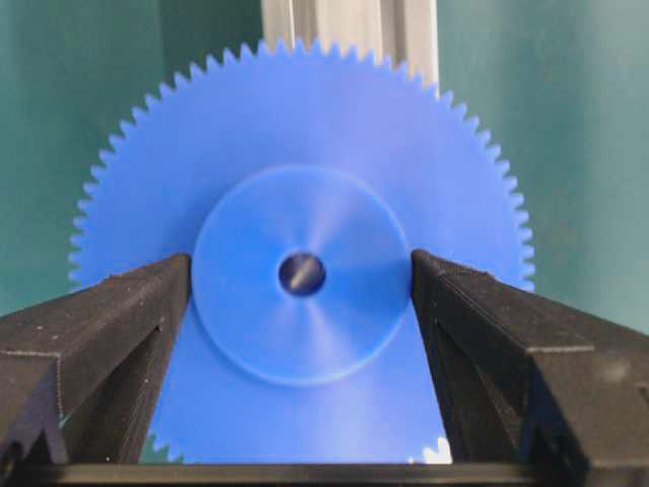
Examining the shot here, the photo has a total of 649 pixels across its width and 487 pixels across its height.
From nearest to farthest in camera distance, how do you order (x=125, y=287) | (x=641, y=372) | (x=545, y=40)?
(x=641, y=372), (x=125, y=287), (x=545, y=40)

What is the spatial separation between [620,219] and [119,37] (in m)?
0.199

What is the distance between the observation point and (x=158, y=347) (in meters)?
0.145

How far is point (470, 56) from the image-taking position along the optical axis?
23.9 centimetres

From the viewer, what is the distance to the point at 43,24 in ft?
0.793

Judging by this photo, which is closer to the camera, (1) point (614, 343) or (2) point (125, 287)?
(1) point (614, 343)

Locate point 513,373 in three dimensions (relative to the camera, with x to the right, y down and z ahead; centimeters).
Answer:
(2.9, 2.0, 9.3)

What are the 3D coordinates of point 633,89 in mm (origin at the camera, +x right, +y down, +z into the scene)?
(116, -54, 232)

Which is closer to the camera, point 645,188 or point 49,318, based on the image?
point 49,318

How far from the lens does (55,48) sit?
243 mm

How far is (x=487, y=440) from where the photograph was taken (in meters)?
0.121

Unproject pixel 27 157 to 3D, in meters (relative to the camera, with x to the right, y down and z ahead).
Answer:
(-0.111, -0.032, 0.250)

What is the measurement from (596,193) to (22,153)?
0.718ft

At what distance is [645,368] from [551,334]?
0.046 feet

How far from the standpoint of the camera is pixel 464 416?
12.6 centimetres

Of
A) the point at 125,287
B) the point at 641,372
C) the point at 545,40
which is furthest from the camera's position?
the point at 545,40

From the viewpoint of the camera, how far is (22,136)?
24.9 cm

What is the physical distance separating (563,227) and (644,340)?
0.500 ft

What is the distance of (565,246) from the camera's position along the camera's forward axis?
0.241 m

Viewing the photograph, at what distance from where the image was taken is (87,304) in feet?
0.394

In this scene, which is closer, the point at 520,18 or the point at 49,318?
the point at 49,318
